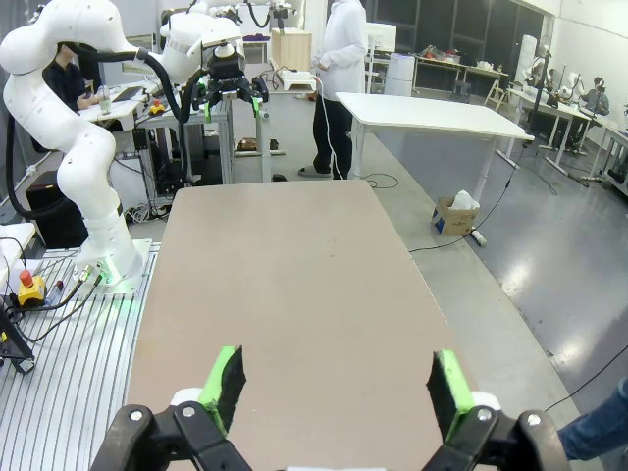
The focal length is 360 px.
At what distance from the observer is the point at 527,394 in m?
1.47

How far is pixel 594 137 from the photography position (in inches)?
178.11

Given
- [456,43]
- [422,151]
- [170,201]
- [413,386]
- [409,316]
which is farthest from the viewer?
[456,43]

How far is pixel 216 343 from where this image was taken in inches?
23.73

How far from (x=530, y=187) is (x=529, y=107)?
0.98 metres

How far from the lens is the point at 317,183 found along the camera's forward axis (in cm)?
109.3

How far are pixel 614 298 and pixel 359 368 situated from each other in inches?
103.17

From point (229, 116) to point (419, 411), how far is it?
2261 millimetres

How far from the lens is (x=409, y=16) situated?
520.6cm

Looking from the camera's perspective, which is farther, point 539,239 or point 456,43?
point 456,43

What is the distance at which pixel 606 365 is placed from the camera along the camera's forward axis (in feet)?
5.06

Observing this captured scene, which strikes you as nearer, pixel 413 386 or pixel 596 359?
pixel 413 386

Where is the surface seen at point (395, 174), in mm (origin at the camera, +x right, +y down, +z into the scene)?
(777, -702, 3238)

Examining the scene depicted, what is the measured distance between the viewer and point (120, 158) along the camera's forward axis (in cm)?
224.6

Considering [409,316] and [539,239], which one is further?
[539,239]

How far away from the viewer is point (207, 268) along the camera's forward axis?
2.505 ft

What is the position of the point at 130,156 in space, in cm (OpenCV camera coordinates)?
(-133.0, -66.3, 225.7)

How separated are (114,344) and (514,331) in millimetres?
1972

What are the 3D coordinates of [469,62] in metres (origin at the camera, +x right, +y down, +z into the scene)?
(3.026, -3.618, 5.753)

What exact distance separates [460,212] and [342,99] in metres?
1.13

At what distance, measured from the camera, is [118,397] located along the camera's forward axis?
630 millimetres

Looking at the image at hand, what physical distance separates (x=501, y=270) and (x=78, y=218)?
290.8cm

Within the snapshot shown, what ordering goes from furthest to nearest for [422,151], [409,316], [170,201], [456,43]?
[456,43] → [422,151] → [170,201] → [409,316]
